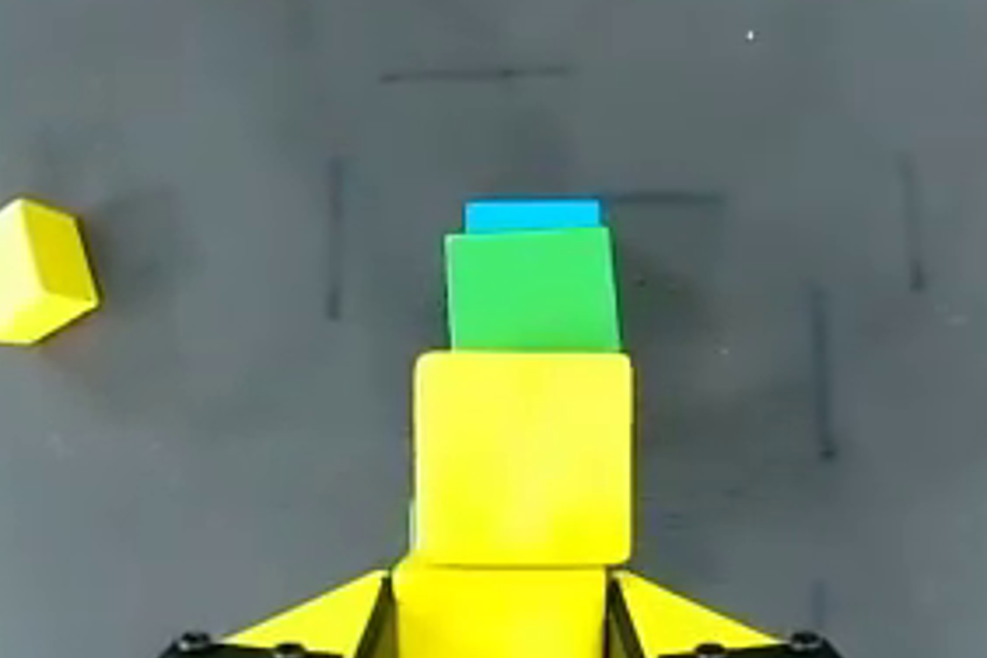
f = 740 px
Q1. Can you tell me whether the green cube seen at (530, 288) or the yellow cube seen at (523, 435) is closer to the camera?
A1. The nearer one is the yellow cube.

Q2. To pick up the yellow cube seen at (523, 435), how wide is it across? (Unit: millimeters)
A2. Best guess: 30 mm.

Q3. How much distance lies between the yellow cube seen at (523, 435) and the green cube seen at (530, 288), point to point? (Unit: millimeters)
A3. Around 38 mm.

